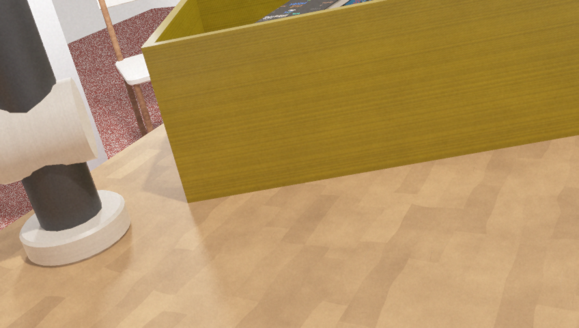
Out of the surface at [18, 201] and the surface at [459, 79], the one further from the camera is the surface at [18, 201].
Relative to the camera, the surface at [72, 203] sits at a depth of seventy-four centimetres.
The surface at [483, 234] is at a depth of sixty-three centimetres.
Depth-wise, of the surface at [5, 206] and the surface at [63, 255], the nearer is the surface at [63, 255].
The surface at [18, 201] and the surface at [5, 206] are six centimetres apart.
The surface at [303, 114] is at a depth of seventy-seven centimetres.
